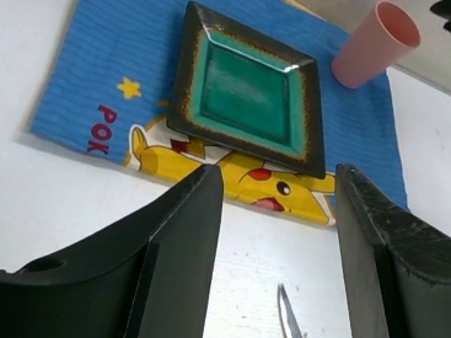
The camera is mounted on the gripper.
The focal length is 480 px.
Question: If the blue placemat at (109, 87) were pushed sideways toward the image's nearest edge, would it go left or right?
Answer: left

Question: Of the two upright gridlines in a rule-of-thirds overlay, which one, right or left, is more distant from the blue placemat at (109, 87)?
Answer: right

